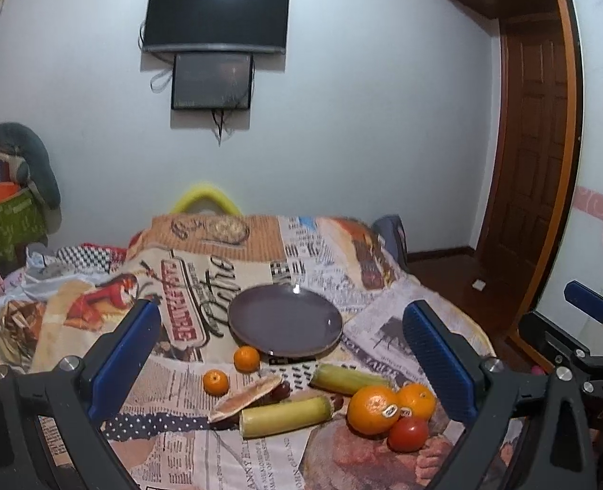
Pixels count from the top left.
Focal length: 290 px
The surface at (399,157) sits 1.70 meters from the camera.
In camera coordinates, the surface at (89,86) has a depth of 1.03 meters.
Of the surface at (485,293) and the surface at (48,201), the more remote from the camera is the surface at (485,293).
